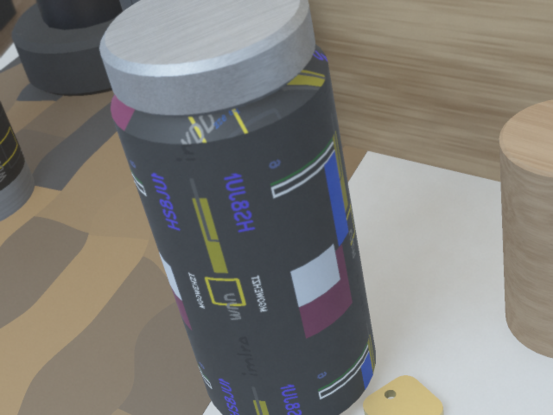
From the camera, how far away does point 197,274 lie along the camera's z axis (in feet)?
0.809

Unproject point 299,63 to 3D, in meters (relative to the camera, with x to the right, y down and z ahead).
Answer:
(0.006, -0.037, 0.220)

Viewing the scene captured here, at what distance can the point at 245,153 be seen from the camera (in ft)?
0.717

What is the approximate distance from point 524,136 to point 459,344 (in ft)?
0.272

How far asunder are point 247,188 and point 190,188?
15 mm

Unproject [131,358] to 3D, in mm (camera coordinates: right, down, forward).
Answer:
(-56, 58, 332)

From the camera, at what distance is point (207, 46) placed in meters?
0.212

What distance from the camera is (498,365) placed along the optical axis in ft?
0.974

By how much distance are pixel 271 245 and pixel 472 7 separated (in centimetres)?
15.2

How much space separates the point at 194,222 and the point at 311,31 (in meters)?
0.060

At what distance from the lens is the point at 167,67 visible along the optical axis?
0.683ft

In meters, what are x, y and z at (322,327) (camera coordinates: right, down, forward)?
(0.014, 0.036, 0.261)

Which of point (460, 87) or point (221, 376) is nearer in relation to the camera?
point (221, 376)

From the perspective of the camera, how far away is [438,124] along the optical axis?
14.92 inches

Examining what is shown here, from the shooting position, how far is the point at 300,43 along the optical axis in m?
0.218

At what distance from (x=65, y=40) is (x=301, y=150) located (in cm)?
31.4

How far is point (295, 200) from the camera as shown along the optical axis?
0.762 feet

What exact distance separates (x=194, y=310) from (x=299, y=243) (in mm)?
43

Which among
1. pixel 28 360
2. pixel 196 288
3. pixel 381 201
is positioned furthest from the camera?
pixel 381 201

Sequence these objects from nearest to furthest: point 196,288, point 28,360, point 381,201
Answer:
1. point 196,288
2. point 28,360
3. point 381,201

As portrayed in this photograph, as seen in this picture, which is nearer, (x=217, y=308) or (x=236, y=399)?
(x=217, y=308)

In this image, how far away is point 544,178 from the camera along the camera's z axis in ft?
0.823

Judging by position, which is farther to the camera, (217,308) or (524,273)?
(524,273)
